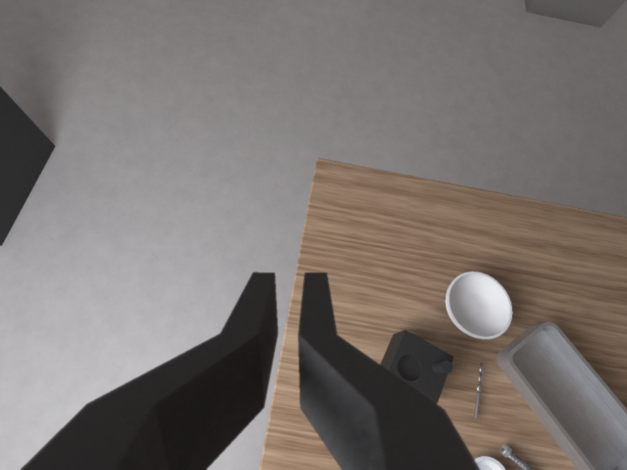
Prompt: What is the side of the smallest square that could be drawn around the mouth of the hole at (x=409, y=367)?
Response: about 28 mm

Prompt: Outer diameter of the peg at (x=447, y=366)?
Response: about 13 mm

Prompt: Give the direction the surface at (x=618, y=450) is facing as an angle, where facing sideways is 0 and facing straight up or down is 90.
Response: about 90°

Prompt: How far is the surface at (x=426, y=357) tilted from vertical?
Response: about 90°

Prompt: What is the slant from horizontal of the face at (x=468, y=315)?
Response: about 0°

